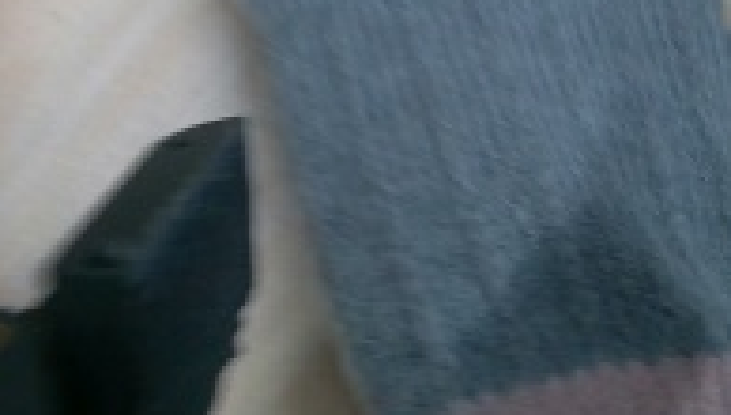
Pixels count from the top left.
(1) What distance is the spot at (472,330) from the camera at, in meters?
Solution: 0.122 m
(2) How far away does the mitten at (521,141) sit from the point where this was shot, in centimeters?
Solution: 13.6 cm
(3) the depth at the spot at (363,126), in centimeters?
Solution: 13.4 cm
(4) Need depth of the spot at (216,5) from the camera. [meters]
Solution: 0.157 m
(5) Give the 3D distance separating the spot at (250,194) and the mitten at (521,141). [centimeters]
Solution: 5.7 cm
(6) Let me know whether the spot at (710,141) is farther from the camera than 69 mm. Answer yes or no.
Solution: yes
